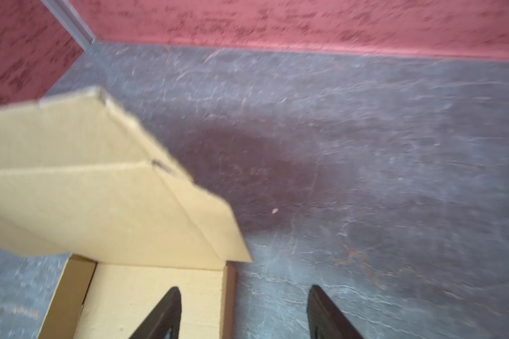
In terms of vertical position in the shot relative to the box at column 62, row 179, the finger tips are further down.
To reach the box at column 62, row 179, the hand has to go left.
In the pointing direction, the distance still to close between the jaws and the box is 1.9 inches.
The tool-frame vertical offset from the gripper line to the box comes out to 1.3 inches up.
